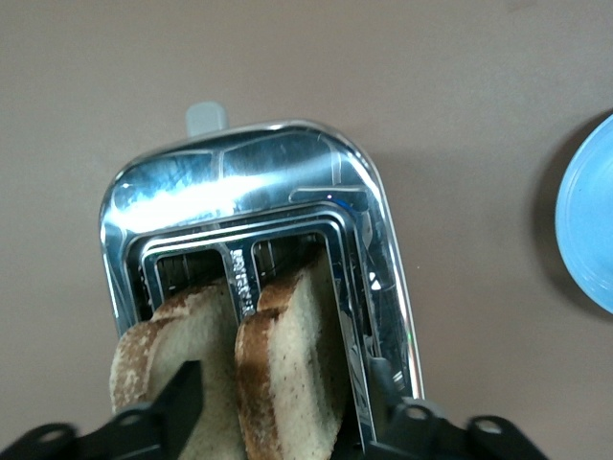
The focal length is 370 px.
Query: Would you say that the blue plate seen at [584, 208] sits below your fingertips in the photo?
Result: no
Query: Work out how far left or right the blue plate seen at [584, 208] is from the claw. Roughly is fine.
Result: 24 centimetres to the right
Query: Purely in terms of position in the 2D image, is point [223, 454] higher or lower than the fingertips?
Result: lower
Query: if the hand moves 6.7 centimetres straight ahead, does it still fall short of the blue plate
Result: yes
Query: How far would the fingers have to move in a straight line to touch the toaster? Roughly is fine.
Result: 8 centimetres
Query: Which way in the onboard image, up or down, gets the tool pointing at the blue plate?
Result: up
